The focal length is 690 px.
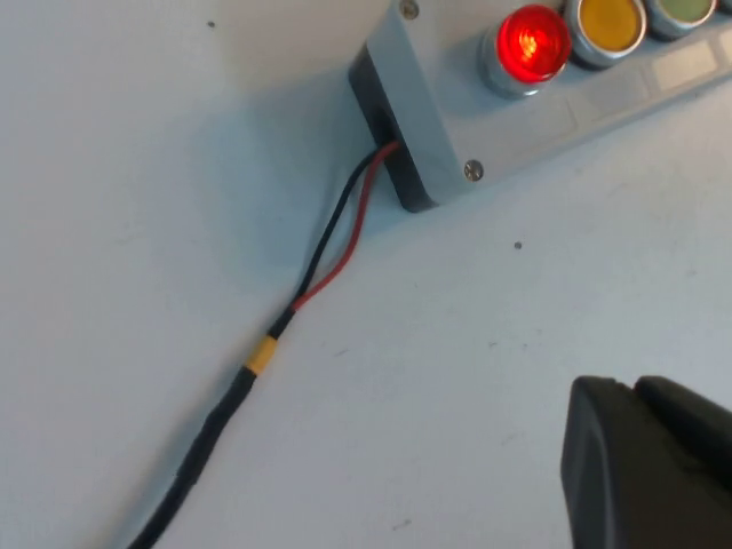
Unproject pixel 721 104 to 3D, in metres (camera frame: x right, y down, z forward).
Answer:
(0.176, -0.087, 0.339)

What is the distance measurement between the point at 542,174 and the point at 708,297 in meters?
0.100

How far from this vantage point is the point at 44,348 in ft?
0.875

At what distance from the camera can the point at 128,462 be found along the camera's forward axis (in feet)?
0.886

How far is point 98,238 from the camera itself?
0.900 ft

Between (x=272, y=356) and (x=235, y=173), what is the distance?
0.078 meters

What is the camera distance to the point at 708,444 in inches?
3.57

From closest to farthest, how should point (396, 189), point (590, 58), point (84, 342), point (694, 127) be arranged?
point (590, 58) < point (84, 342) < point (396, 189) < point (694, 127)

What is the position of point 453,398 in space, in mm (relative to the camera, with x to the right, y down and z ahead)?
(41, 50, 300)

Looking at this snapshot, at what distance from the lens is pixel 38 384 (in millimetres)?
265

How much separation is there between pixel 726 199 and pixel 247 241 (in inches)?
9.05

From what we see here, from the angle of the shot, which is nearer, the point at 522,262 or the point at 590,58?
the point at 590,58

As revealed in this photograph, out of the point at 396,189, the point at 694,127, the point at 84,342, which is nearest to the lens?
the point at 84,342

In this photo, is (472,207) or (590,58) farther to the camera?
(472,207)

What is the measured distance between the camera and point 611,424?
0.096 meters

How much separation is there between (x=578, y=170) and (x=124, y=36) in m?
0.206

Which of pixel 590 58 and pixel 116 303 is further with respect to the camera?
pixel 116 303

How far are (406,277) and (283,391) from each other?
0.072 metres

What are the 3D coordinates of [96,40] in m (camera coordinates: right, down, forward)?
(-0.106, -0.098, 0.283)

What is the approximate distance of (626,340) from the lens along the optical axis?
1.048ft

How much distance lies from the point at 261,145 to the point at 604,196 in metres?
0.159

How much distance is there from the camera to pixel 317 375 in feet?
0.947

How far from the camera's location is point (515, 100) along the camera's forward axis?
9.60 inches
